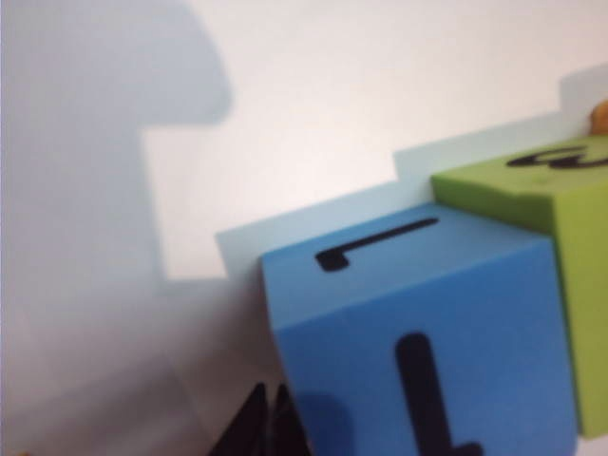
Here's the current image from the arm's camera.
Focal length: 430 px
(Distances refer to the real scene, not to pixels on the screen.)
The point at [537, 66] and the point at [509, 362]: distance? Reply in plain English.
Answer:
Approximately 8.7 cm.
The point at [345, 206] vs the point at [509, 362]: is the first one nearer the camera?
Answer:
no
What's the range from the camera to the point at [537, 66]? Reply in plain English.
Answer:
Roughly 12.1 cm from the viewpoint.
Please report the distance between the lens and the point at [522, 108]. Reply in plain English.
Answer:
The point at [522, 108] sits about 12.3 cm away.
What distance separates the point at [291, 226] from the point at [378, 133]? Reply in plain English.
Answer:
Roughly 3.5 cm in a straight line.
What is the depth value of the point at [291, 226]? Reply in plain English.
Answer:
Roughly 11.9 cm from the viewpoint.
